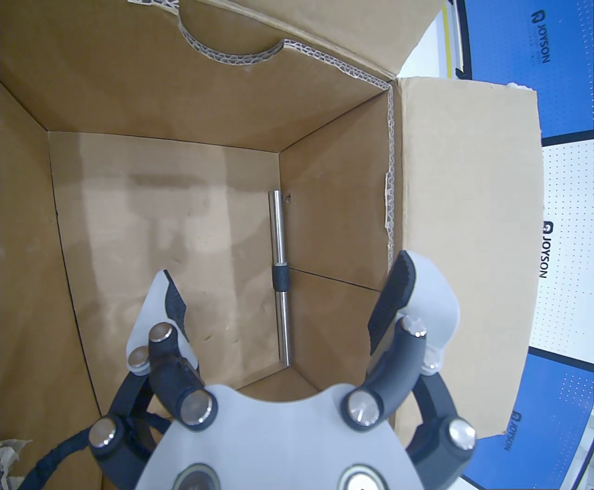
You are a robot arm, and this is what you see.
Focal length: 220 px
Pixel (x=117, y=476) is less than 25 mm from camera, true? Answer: No.
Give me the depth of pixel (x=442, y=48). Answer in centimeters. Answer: About 155.8 cm.
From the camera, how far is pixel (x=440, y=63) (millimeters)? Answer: About 1562 mm.
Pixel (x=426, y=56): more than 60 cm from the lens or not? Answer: Yes.
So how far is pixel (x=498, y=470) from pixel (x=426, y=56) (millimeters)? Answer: About 3303 mm.
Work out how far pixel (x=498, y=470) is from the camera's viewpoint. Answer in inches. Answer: About 62.1 in.
